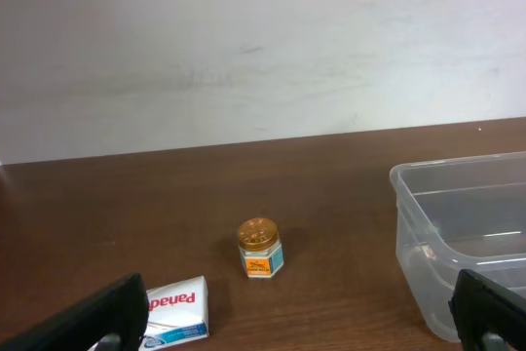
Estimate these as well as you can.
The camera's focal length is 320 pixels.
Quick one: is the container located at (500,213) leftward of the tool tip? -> no
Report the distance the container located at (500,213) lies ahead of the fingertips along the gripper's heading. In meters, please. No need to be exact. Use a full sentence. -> Along where the gripper points, the separation between its tips and the container located at (500,213) is 0.20 meters.
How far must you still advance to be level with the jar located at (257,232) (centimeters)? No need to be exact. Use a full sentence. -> The remaining forward travel before the fingers are even with the jar located at (257,232) is 17 centimeters.
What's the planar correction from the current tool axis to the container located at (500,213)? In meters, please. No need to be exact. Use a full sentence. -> In the end effector's frame, pointing the fingers straight at the container located at (500,213) calls for a shift of 0.20 meters to the right and 0.10 meters down.
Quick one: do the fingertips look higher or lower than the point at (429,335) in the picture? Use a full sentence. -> The fingertips are higher in the picture.
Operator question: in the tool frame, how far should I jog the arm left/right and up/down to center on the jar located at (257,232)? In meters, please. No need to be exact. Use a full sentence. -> Aligning the claw with the jar located at (257,232) in the gripper's frame takes 0.04 meters to the left and 0.11 meters down.
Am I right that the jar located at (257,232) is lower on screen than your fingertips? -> No.
